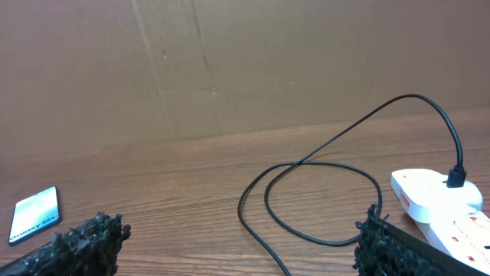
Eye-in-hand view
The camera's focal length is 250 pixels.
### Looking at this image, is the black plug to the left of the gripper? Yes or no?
no

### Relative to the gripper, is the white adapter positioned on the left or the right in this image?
right

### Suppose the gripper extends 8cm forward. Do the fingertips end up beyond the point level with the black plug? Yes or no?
no

